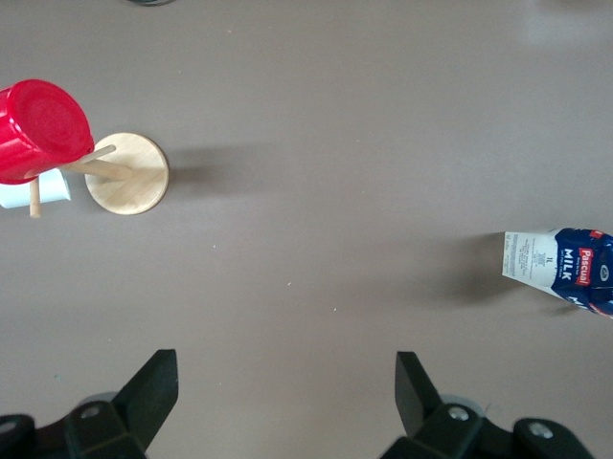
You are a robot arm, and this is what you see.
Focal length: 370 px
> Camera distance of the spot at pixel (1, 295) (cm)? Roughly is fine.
The spot at pixel (1, 295) lies at roughly 58 centimetres from the camera.
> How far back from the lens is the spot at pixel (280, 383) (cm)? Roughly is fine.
The spot at pixel (280, 383) has a depth from the camera of 60 centimetres.
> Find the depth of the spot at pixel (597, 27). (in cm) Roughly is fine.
In camera coordinates, the spot at pixel (597, 27) has a depth of 57 centimetres.
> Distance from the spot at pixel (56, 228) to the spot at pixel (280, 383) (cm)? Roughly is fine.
distance from the spot at pixel (280, 383) to the spot at pixel (56, 228) is roughly 43 centimetres
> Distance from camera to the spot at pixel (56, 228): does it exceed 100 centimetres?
No.
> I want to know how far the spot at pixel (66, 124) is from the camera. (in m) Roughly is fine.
The camera is separated from the spot at pixel (66, 124) by 0.30 metres.
